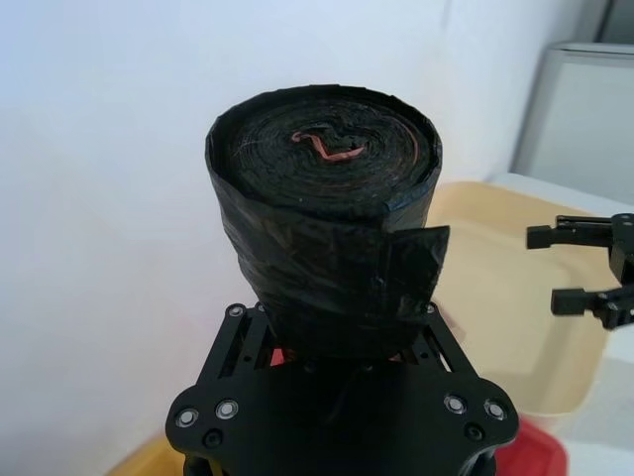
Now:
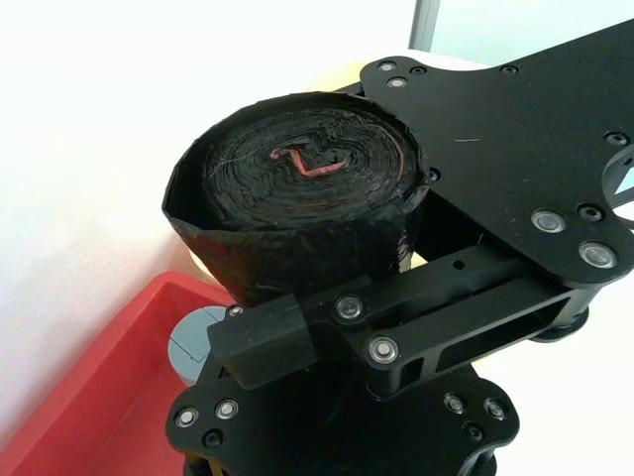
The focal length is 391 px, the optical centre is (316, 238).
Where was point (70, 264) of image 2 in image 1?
hidden
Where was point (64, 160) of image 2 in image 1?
hidden
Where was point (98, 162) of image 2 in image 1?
hidden
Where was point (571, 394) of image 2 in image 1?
out of view
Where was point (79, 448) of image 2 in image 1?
hidden
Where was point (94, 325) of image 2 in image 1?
hidden
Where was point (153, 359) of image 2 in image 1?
hidden
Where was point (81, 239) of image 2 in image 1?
hidden
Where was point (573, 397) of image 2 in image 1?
out of view
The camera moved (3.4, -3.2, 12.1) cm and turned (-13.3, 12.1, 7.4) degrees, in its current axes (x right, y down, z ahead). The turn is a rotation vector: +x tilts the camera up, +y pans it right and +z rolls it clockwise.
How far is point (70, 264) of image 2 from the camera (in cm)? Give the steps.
Same point in image 1: hidden, so can't triangulate
Depth ≈ 23.6 cm
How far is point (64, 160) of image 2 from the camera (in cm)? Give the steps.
Same point in image 1: hidden, so can't triangulate
Depth ≈ 21.3 cm
